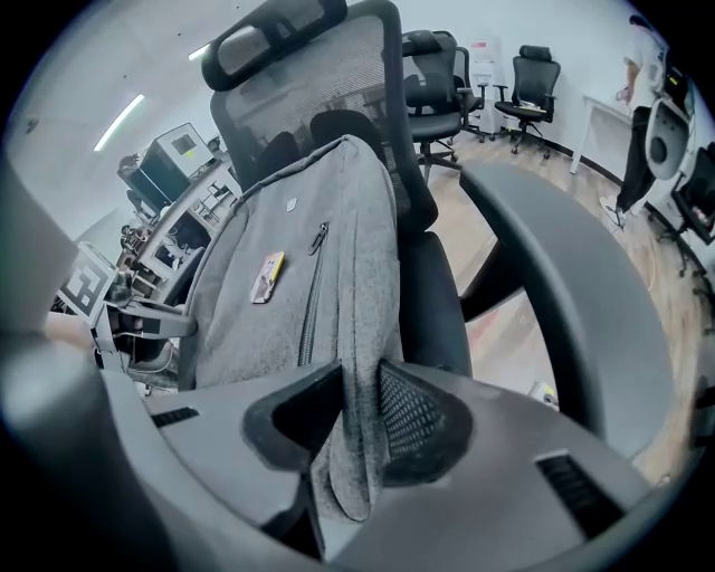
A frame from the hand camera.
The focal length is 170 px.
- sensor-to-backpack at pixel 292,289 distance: 16.6 centimetres
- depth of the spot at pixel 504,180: 10.8 centimetres
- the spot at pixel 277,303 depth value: 16.5 centimetres
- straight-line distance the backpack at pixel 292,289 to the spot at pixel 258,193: 24.9 centimetres
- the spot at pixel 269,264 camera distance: 19.3 centimetres
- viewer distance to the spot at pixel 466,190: 13.9 centimetres
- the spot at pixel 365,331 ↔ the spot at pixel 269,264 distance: 15.5 centimetres
